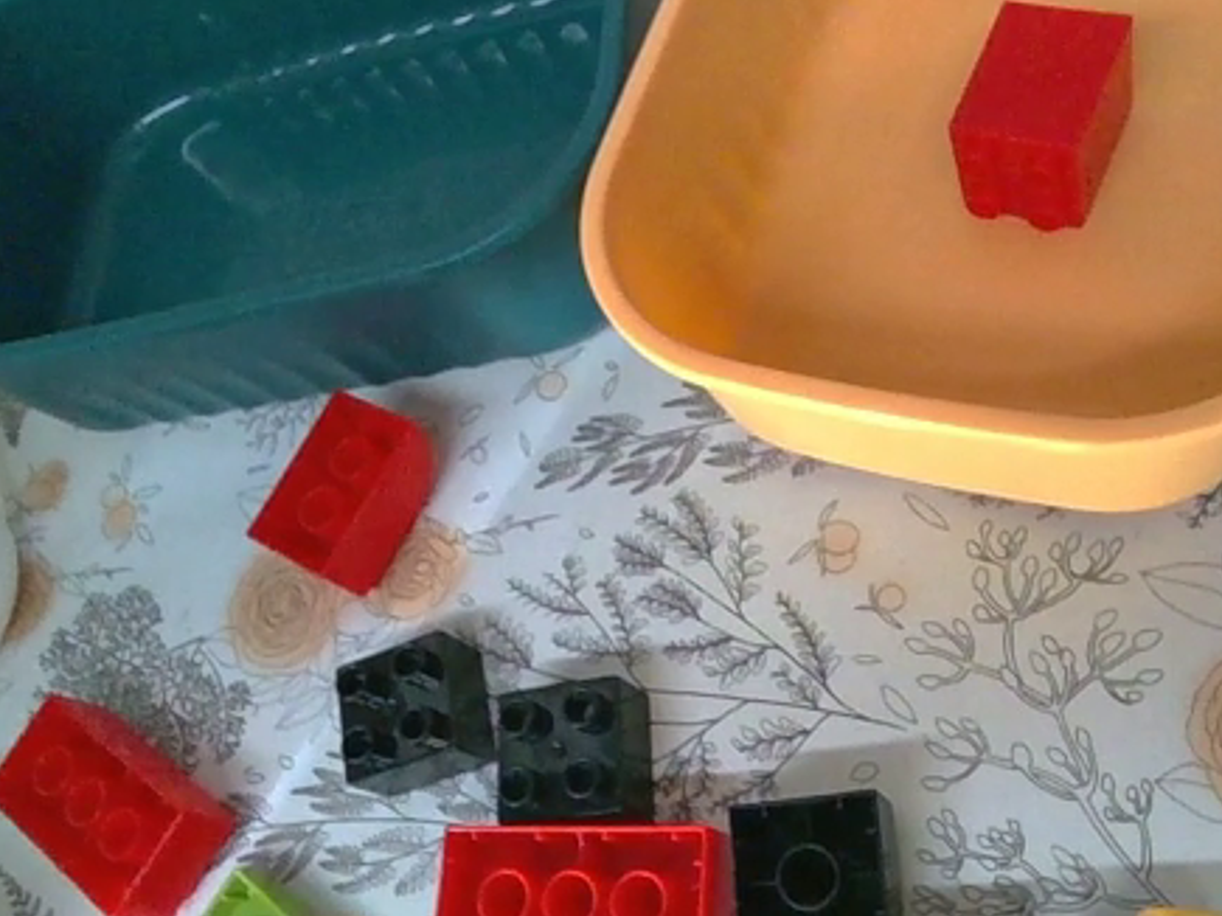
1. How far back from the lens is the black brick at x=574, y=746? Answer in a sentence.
The black brick at x=574, y=746 appears at a camera distance of 25.1 cm.
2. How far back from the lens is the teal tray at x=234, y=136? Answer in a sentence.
The teal tray at x=234, y=136 appears at a camera distance of 38.8 cm.
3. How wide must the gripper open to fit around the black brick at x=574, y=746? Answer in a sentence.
The black brick at x=574, y=746 is roughly 3.6 cm across.
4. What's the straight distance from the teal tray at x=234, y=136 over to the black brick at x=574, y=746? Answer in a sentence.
Between the teal tray at x=234, y=136 and the black brick at x=574, y=746, the distance is 27.6 cm.
